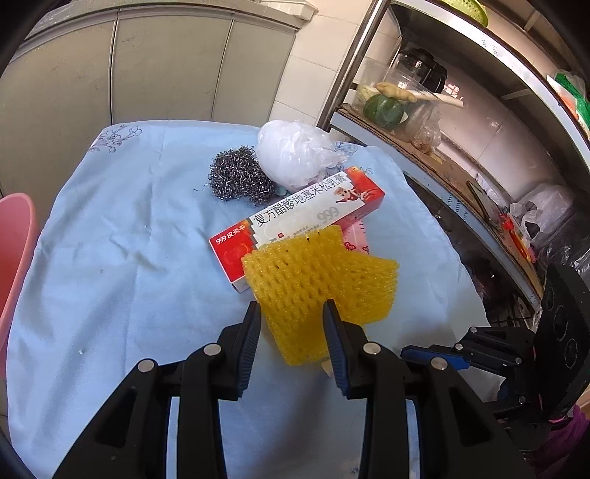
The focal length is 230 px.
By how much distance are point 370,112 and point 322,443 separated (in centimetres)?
57.9

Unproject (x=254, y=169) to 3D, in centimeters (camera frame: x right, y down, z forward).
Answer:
(-3.4, -7.1, 18.8)

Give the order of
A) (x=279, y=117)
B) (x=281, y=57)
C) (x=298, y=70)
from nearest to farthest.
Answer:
1. (x=281, y=57)
2. (x=298, y=70)
3. (x=279, y=117)

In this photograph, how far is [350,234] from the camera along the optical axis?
18.1 centimetres

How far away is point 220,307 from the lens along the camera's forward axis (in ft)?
0.483

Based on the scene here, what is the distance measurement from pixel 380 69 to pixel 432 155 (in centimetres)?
27.2

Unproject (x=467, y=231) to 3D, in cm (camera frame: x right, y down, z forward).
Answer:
(42.8, -4.7, 43.7)

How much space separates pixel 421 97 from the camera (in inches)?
16.36

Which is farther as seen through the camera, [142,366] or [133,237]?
[133,237]

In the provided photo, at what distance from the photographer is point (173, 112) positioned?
57.2 centimetres

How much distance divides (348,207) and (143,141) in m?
0.264

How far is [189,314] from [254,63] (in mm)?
946

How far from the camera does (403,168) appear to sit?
454 millimetres

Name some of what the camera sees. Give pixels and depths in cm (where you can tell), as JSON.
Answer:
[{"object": "white plastic bag", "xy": [295, 154], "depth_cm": 15.6}, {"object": "red ointment box", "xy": [298, 220], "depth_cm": 15.8}, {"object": "yellow foam net", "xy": [316, 283]}, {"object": "steel scourer", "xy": [239, 175], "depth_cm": 18.3}, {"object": "pink packet", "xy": [356, 238], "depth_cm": 18.0}, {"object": "pink basin", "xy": [14, 257]}]

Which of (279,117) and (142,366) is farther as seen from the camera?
(279,117)

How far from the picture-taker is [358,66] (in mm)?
384

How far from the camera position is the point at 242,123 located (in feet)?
2.931

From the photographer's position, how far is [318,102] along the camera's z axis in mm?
849
